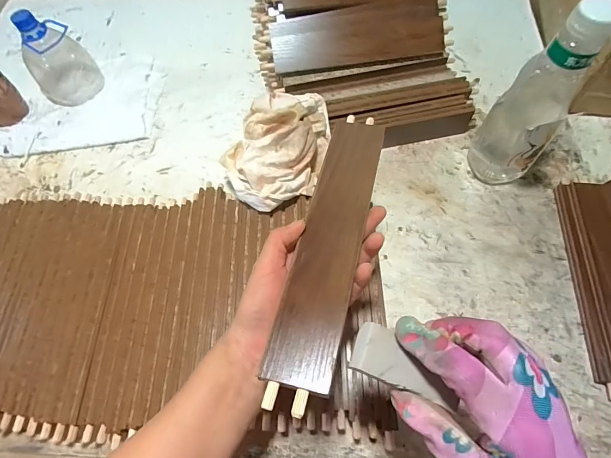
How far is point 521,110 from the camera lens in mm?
420

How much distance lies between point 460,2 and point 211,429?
0.855m

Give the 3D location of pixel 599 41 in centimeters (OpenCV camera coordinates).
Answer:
(28.5, -18.2, 35.2)

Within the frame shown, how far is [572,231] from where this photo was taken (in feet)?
1.577

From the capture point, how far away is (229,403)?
26.1 centimetres

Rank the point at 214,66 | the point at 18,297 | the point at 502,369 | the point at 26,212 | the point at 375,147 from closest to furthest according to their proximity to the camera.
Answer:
1. the point at 502,369
2. the point at 375,147
3. the point at 18,297
4. the point at 26,212
5. the point at 214,66

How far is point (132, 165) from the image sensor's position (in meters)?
0.576

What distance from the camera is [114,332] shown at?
410 mm

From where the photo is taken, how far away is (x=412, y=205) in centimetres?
52.4

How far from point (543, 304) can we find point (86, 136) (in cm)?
71.9

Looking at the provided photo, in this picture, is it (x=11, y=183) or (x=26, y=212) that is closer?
(x=26, y=212)

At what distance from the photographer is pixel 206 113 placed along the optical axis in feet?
2.051

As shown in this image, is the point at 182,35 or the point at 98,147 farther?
the point at 182,35

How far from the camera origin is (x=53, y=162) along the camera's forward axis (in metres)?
0.588

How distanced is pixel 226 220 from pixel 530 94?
38.7cm

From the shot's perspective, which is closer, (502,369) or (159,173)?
(502,369)

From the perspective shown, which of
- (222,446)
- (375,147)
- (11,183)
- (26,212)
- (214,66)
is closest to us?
(222,446)

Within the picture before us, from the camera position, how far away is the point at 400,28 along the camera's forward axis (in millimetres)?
542

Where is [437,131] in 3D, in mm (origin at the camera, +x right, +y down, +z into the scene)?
(205, -152, 564)

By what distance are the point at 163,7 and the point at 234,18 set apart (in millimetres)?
158

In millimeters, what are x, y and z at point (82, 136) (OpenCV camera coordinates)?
(-372, -155, 605)

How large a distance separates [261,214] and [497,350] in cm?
32.4

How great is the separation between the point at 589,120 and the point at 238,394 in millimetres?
693
